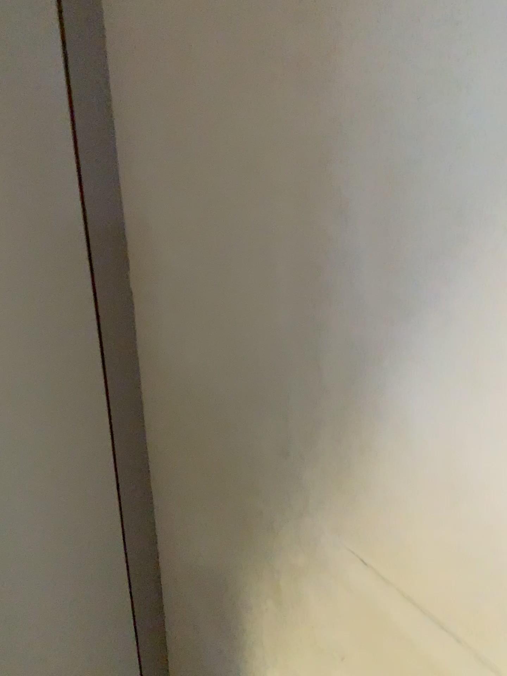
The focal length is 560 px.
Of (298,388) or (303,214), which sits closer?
(303,214)

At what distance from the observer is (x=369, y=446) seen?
14.9 inches

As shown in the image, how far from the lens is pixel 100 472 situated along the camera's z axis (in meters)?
0.77

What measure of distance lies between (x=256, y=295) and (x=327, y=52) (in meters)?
0.19

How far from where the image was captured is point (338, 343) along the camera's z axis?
0.39 metres

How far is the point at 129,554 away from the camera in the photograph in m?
0.84

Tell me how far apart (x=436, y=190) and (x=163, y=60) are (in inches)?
13.4

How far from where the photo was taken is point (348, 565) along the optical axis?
428 mm

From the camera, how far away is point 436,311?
31 cm

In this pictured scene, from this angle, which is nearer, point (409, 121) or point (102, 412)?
point (409, 121)

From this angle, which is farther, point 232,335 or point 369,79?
point 232,335

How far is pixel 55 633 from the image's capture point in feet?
2.62

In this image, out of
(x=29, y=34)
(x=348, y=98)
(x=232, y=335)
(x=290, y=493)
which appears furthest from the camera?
(x=29, y=34)

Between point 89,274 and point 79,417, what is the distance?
0.62ft

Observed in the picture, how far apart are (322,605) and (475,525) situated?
214 millimetres

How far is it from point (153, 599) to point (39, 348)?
0.47m

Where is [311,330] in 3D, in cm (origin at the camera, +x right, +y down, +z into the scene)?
(4, 0, 41)

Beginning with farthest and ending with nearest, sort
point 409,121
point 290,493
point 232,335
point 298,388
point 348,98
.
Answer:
point 232,335
point 290,493
point 298,388
point 348,98
point 409,121

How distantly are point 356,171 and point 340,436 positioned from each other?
18 cm

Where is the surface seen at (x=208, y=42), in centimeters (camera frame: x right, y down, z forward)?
(-4, -23, 45)

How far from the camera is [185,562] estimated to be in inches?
29.9

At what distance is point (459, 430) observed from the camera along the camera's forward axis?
0.31m

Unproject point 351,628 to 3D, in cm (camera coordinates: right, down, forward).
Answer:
(8, 23, 44)
